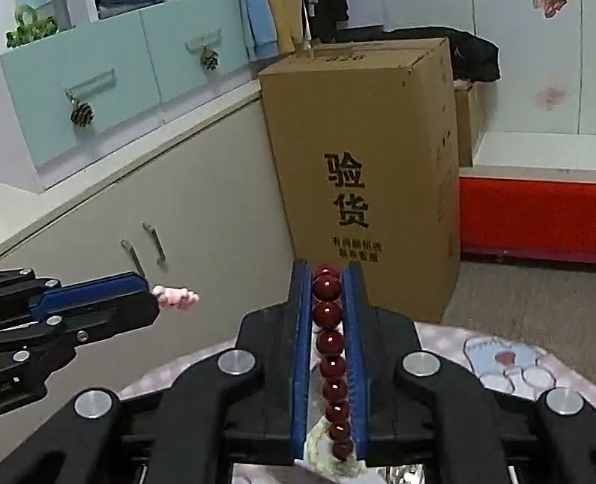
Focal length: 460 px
Input: From point (137, 100), how far is point (221, 249), in metres? Digits only.
Output: 0.425
Input: Less than 0.6 m from the camera: is that where point (75, 365) is? Return a boolean.
Output: False
Input: Tell me how far into the scene point (585, 49) sits, measured from the camera. Measure in metres. Digits only.
Output: 1.253
